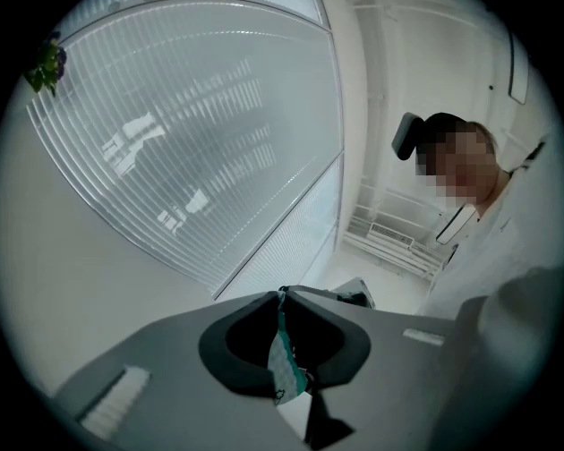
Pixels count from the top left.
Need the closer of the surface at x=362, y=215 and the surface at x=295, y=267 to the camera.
the surface at x=295, y=267

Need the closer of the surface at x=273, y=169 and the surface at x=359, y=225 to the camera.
the surface at x=273, y=169

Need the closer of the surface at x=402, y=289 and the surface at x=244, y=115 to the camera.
the surface at x=244, y=115

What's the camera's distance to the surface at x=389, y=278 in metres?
around 2.46 m

